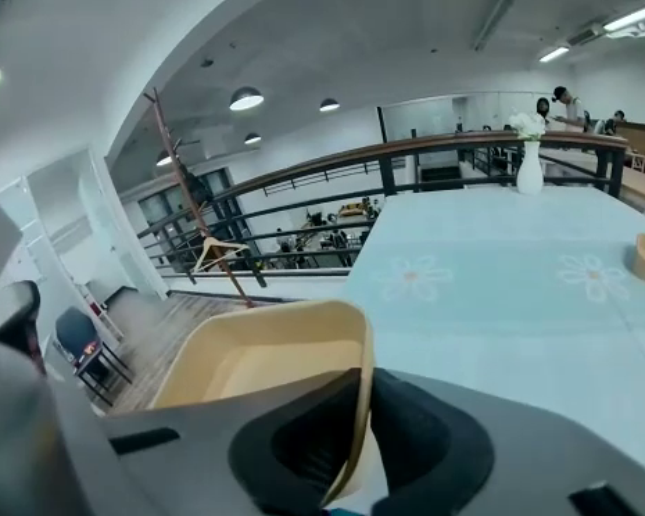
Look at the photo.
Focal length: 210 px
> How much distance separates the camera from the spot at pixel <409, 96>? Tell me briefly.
Roughly 4.96 m.
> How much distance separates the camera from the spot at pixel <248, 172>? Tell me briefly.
Roughly 7.79 m.
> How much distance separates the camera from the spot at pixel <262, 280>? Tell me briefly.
Roughly 1.97 m.
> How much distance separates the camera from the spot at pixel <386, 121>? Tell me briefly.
Roughly 5.92 m.
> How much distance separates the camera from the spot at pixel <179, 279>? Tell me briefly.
Roughly 3.05 m.
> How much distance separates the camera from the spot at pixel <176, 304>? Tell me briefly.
Roughly 2.68 m.
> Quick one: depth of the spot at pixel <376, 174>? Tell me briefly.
I'd estimate 6.54 m.
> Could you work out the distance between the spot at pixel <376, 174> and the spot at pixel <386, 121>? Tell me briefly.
approx 1.77 m
